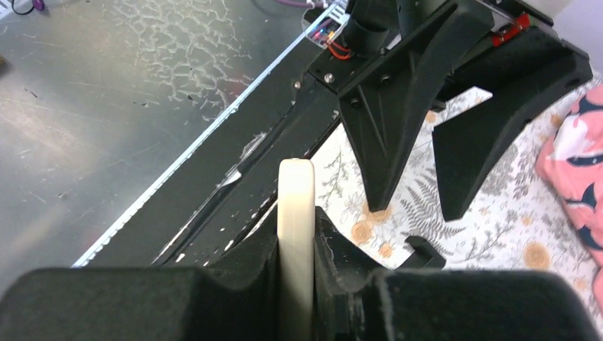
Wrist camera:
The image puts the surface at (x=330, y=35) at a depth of 20.9 inches.
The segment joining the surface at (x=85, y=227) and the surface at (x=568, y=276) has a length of 25.3 inches.
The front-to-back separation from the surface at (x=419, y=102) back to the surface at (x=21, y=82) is 10.4 inches.
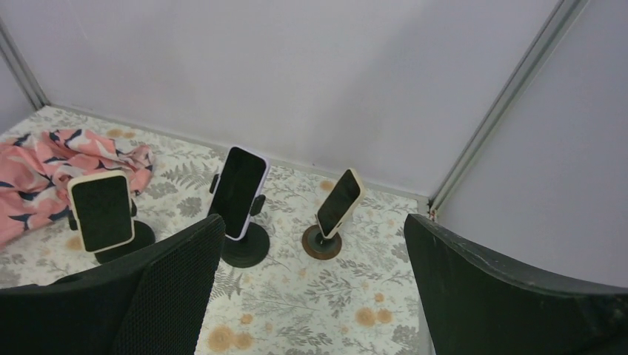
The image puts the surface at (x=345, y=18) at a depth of 24.6 inches.
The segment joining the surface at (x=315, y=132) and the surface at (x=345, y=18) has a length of 11.4 inches.
